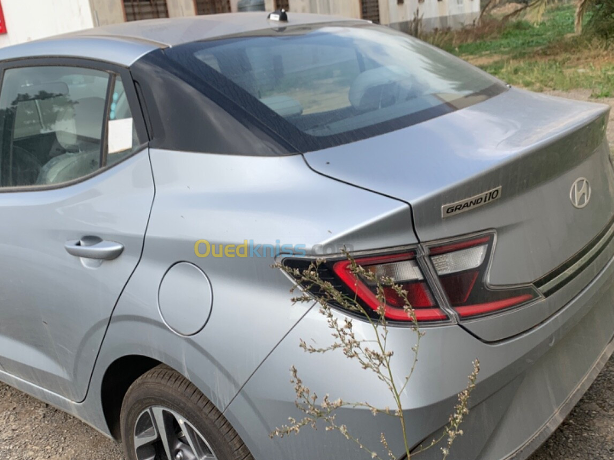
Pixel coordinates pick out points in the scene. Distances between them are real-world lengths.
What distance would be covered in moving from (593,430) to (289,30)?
188 centimetres

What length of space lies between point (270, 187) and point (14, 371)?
1581 millimetres

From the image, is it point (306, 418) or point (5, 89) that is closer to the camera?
point (306, 418)

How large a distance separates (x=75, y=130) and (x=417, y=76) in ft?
4.13

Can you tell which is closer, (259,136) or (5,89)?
(259,136)

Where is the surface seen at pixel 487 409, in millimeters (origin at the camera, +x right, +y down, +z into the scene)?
(449, 451, 1690)

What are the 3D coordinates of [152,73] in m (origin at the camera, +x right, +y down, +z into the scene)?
(-0.49, -0.50, 2.12)

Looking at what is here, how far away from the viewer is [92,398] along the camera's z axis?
231 centimetres

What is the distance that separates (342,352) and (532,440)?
0.64 m

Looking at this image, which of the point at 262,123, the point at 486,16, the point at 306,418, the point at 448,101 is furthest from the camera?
the point at 486,16

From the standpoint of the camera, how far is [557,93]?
9504 millimetres

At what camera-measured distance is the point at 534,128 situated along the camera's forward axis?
2.05 m

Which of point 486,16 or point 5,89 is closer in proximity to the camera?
point 5,89

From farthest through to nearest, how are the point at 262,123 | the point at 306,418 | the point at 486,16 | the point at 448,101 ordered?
the point at 486,16, the point at 448,101, the point at 262,123, the point at 306,418

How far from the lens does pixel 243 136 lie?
6.27 feet

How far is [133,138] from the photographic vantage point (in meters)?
2.13

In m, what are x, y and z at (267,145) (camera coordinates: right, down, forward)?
(-0.11, -0.24, 1.88)

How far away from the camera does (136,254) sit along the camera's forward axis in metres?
1.98

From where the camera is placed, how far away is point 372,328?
1592mm

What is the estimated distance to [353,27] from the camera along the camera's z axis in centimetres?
286

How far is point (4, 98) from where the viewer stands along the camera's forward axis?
2630 mm

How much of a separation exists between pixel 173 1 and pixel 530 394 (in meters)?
14.8

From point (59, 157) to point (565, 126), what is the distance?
5.59 ft
